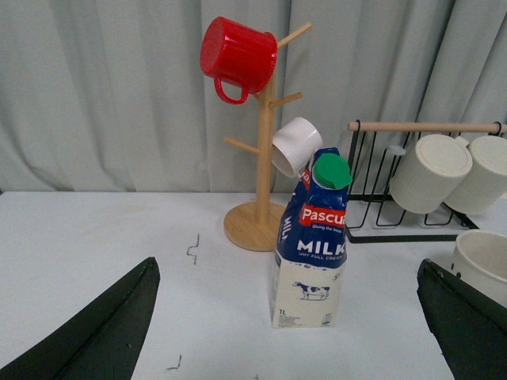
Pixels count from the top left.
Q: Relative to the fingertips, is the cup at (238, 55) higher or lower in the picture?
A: Higher
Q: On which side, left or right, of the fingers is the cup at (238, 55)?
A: Left
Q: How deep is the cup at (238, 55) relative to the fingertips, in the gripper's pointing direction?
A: 30.1 cm
